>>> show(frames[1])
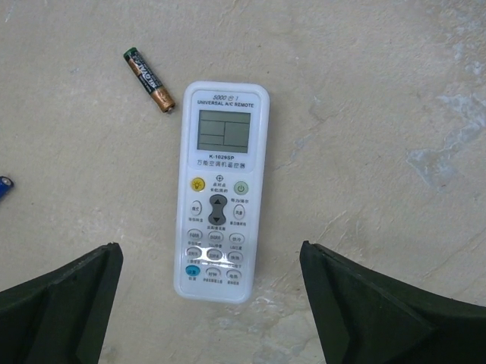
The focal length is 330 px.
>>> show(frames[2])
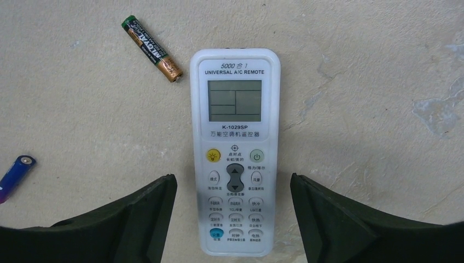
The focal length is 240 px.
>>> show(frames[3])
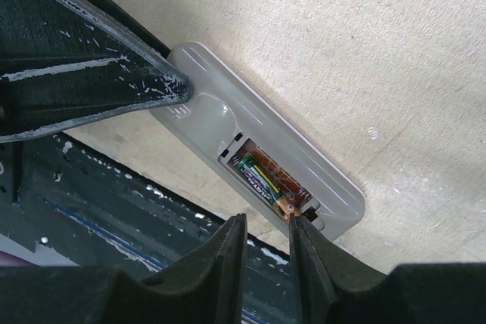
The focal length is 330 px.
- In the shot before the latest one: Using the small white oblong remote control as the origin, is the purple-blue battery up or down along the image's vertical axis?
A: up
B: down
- B
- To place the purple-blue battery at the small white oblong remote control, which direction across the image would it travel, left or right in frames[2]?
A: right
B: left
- A
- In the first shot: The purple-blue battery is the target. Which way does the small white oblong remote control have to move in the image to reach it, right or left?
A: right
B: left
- B
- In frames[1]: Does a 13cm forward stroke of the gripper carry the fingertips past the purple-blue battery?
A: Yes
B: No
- A
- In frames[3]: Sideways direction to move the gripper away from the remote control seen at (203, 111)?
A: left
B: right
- B
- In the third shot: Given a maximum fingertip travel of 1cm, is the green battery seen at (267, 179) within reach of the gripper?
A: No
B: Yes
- A
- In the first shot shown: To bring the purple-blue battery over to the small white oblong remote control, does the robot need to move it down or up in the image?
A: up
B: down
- A
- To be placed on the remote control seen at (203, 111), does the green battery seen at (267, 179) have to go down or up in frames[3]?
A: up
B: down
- A
